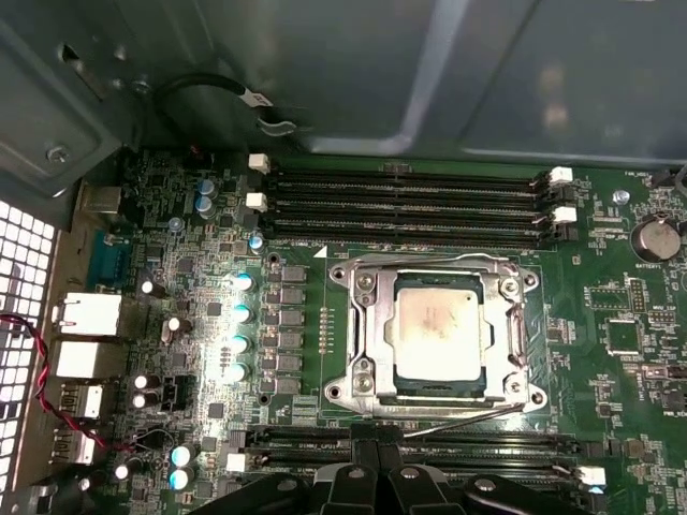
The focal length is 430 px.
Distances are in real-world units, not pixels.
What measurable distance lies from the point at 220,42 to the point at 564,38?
0.119m

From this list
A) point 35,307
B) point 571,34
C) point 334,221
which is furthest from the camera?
point 334,221

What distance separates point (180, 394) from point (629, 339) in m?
0.214

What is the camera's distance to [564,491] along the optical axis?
18.0cm

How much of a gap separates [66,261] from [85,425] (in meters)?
0.069

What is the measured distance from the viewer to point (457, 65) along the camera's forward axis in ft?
0.513

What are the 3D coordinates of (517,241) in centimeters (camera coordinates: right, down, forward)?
(8.7, -1.1, 21.1)

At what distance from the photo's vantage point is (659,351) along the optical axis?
203 mm

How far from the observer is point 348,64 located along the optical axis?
16.3 cm

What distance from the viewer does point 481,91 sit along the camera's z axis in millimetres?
169

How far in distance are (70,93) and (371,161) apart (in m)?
0.134

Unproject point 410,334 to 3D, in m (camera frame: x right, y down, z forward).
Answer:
(0.031, 0.032, 0.195)

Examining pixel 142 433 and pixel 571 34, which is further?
pixel 142 433

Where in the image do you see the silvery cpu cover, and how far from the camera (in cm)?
[369,322], 19.7 cm

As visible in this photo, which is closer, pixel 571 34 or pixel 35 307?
pixel 571 34

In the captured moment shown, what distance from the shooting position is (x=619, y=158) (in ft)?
0.715

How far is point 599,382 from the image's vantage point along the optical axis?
19.9cm

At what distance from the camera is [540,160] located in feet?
0.721
